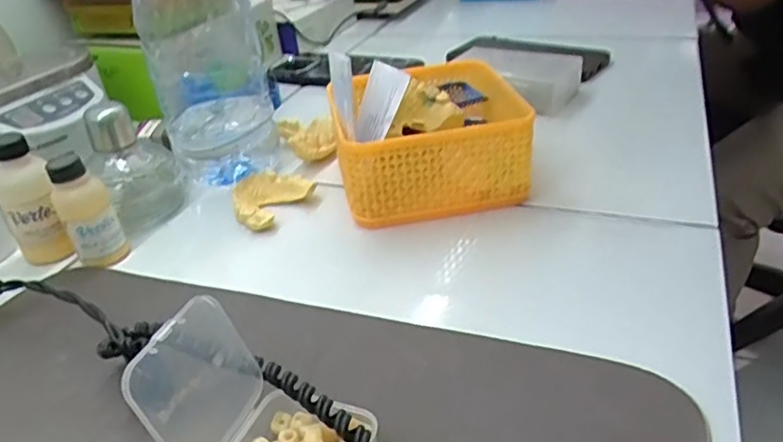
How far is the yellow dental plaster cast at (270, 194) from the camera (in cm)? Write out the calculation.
Opposite edges: (232, 192), (312, 192)
Actual size: about 5.9 cm
Apparent size = 312 - 232 = 80 px
Focal length: about 620 px
Depth = focal length * actual size / apparent size = 620 * 5.9 / 80 = 45.7 cm
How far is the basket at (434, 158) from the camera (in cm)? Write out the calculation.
Opposite edges: (336, 155), (535, 121)
Actual size: about 15.3 cm
Apparent size = sqrt((535 - 336)^2 + (155 - 121)^2) = 202 px
Depth = focal length * actual size / apparent size = 620 * 15.3 / 202 = 47.0 cm
